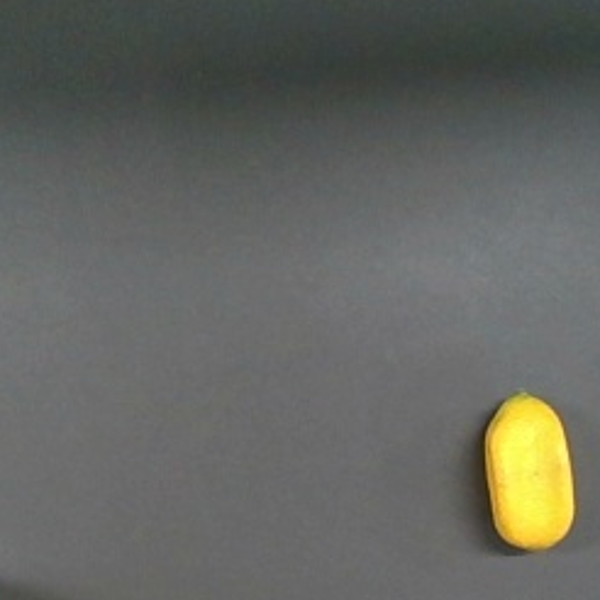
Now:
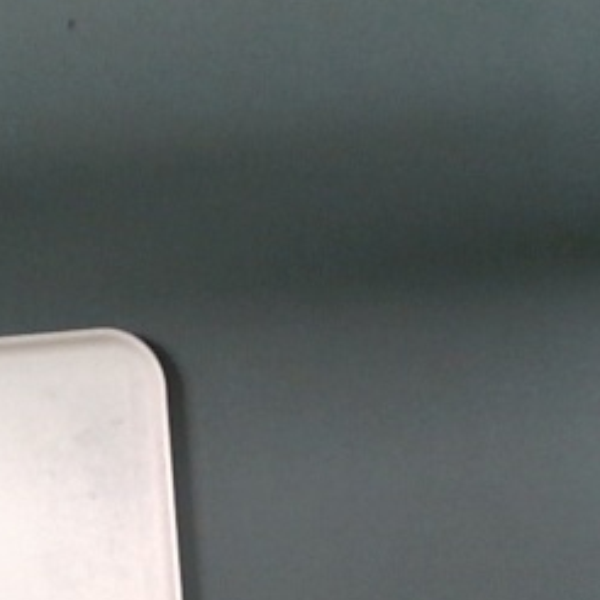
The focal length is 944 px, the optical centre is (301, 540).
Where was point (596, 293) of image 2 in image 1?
[198, 129]
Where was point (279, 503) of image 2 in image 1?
out of view
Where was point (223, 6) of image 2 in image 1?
out of view
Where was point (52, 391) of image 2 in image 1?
out of view
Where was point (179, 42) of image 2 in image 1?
out of view
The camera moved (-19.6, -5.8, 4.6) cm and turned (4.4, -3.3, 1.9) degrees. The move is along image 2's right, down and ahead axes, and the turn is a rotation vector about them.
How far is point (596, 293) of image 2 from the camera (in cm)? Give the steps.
Match in image 1: (198, 129)
Lens distortion: small
Without the rotation = (198, 129) rotated by (-4.4, 3.3, -1.9) degrees = (243, 217)
Disparity in x = 243 - 596 = -353 px
Pixels from centre = 243 - 301 = -58 px
Depth = (focal length × move right - pixels from centre × move ahead) / disparity = (944 × (-19.6) - (-58) × 4.6) / (-353) = (-18502.4 - (-266.8)) / (-353) = -18235.6 / (-353) = 51.7 cm
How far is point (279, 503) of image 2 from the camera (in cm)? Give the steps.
Match in image 1: out of view, so can't triangulate
Estimated depth ≈ 53.2 cm
